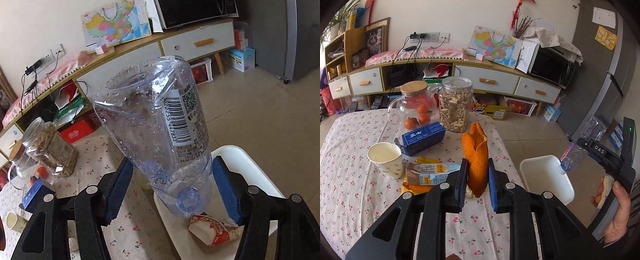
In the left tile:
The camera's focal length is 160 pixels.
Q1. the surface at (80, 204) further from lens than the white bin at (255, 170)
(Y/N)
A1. N

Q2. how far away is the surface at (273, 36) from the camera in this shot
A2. 62.3 centimeters

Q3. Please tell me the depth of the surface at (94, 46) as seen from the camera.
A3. 80.9 centimeters

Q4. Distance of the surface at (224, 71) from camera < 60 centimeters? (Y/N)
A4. N

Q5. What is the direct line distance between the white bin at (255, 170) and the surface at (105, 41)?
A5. 96.8 centimeters

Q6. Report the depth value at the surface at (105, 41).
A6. 79.7 centimeters

